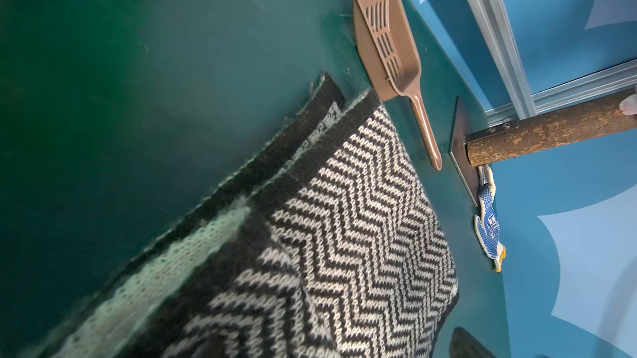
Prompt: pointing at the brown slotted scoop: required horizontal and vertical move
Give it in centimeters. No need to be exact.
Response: right by 3, up by 13

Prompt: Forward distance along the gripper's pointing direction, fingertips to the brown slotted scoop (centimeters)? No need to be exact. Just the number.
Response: 19

